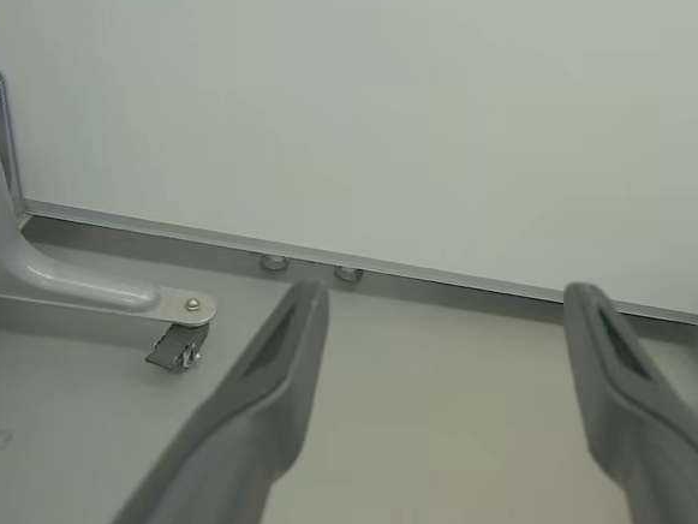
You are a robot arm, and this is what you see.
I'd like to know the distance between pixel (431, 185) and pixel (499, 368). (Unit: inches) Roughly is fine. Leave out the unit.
10
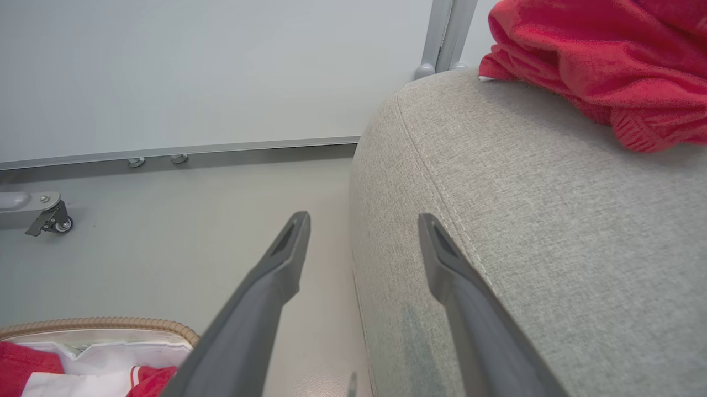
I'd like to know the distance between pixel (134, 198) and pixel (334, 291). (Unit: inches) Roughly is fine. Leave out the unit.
20
